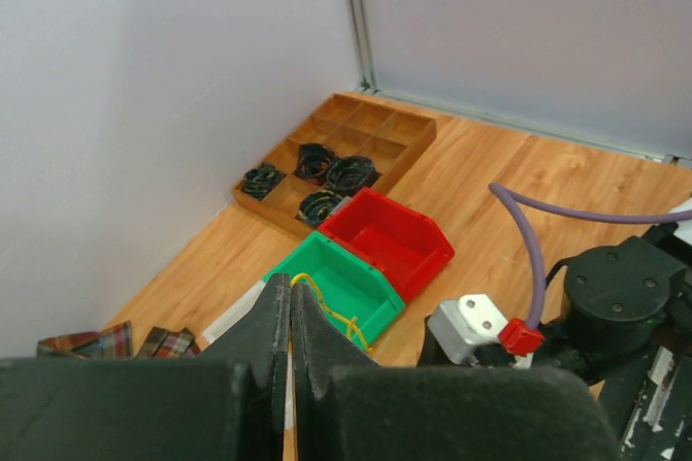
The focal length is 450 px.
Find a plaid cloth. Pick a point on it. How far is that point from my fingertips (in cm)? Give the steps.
Where the fingertips would meet: at (290, 288), depth ≈ 14.9 cm
Plaid cloth: at (106, 343), depth ≈ 78.0 cm
Ahead = object depth - fingertip depth = 78.0 - 14.9 = 63.1 cm
Right of the fingertips ≈ -32.6 cm
Down from the fingertips ≈ 17.7 cm
Distance = sqrt(ahead^2 + right^2 + down^2) = sqrt(63.1^2 + (-32.6)^2 + 17.7^2) = 73.2 cm
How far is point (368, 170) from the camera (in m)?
0.81
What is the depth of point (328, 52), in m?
1.00
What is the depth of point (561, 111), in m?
0.86
